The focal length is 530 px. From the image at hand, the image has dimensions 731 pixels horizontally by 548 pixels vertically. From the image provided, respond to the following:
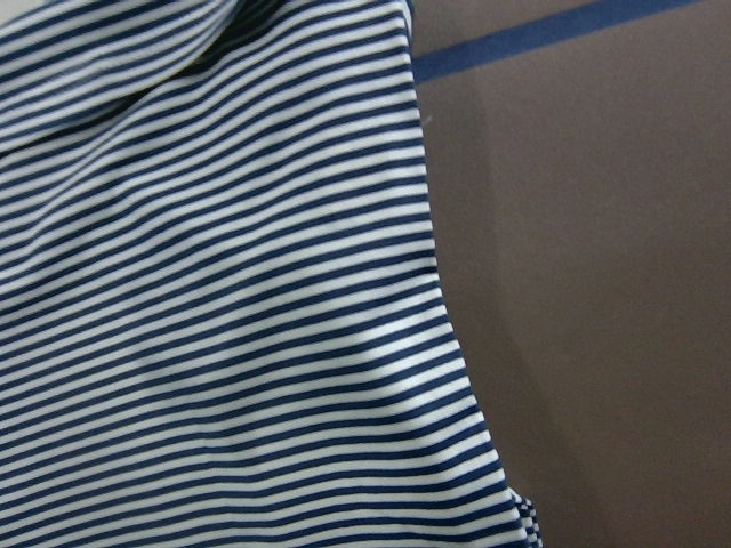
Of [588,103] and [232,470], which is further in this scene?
[232,470]

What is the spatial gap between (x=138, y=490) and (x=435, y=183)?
0.558 ft

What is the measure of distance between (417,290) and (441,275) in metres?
0.013

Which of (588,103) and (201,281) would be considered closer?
(588,103)

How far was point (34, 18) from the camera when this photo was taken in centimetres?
20.4

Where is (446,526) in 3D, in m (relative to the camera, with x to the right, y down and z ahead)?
(0.028, 0.089, 0.184)

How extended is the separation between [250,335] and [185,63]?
0.350 ft

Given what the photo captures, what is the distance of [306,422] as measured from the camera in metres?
0.197

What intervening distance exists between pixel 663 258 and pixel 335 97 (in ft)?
0.412

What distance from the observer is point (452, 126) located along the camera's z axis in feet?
0.630

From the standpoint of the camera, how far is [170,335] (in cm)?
20.9

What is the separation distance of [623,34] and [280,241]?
13.9 centimetres

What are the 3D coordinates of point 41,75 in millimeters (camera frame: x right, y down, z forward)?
(-129, -78, 208)

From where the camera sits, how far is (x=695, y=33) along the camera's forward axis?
0.577 feet

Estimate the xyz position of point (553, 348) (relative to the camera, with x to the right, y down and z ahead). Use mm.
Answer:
(66, 27, 187)

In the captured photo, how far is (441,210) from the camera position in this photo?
19.4 cm

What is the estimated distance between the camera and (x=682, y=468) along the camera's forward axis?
0.587 ft

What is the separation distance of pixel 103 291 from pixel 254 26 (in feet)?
0.395

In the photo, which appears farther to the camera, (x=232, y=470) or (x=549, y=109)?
(x=232, y=470)

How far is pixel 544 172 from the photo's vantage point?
0.611 feet

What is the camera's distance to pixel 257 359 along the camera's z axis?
19.9 cm
